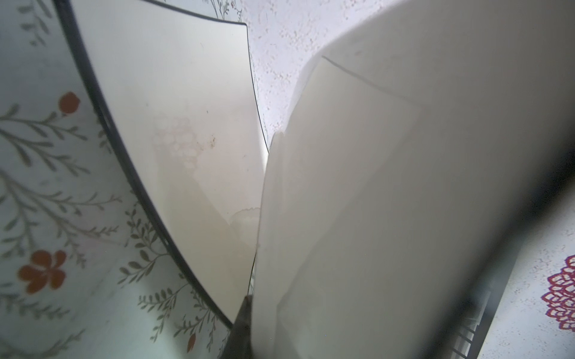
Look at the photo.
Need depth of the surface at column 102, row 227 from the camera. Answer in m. In this image, the depth of the surface at column 102, row 227 is roughly 0.087 m.
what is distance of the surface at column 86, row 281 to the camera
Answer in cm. Looking through the camera, the surface at column 86, row 281 is about 8.0 cm away.
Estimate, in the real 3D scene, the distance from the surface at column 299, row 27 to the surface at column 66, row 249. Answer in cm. The real-world distance between the surface at column 299, row 27 and the surface at column 66, row 249 is approximately 37.0 cm.
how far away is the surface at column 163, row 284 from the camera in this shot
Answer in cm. From the viewpoint of this photo, the surface at column 163, row 284 is 11.4 cm away.
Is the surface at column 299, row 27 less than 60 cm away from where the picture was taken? Yes
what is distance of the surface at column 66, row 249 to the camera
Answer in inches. Looking through the camera, the surface at column 66, row 249 is about 3.0 in away.
